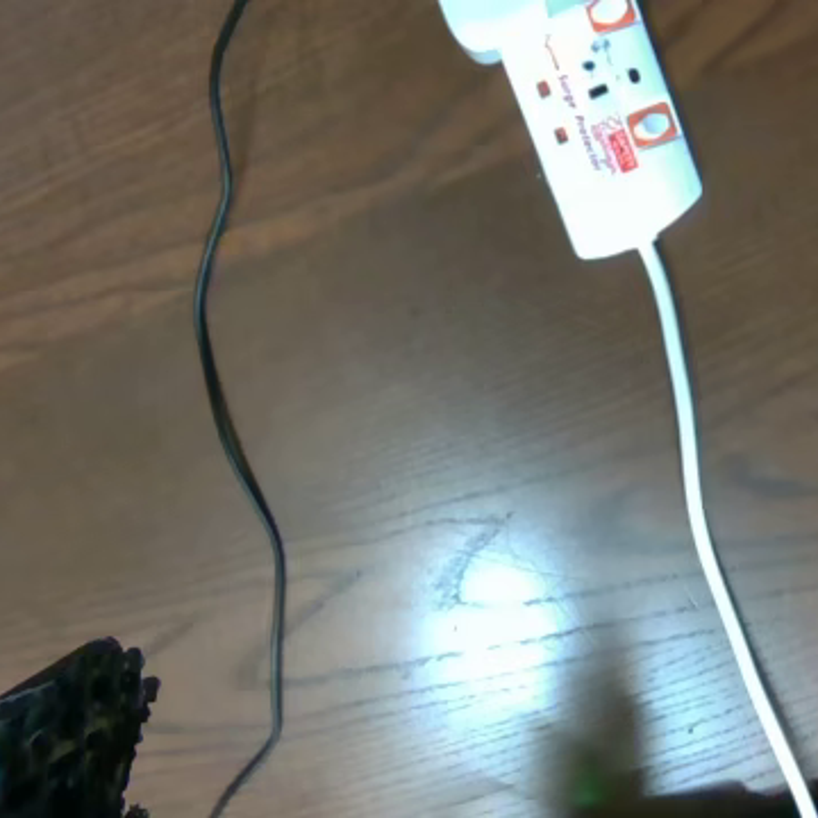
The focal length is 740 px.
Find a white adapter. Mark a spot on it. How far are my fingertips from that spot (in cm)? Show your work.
Where the fingertips would meet: pixel (475, 676), depth ~ 9.5 cm
White adapter: pixel (571, 44), depth ~ 32.8 cm
Ahead = object depth - fingertip depth = 32.8 - 9.5 = 23.3 cm
Right of the fingertips ~ 4.3 cm
Down from the fingertips ~ -19.6 cm
Distance = sqrt(ahead**2 + right**2 + down**2) = sqrt(23.3**2 + 4.3**2 + (-19.6)**2) = 30.7 cm
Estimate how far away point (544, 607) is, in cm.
41.1
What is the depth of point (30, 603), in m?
0.459
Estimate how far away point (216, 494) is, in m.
0.426
